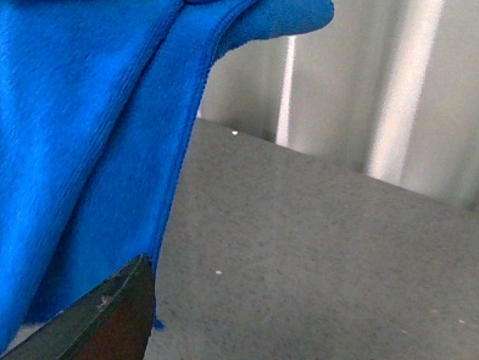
measured depth of the towel @ (46, 187):
20 cm
the towel @ (46, 187) lateral side:
left
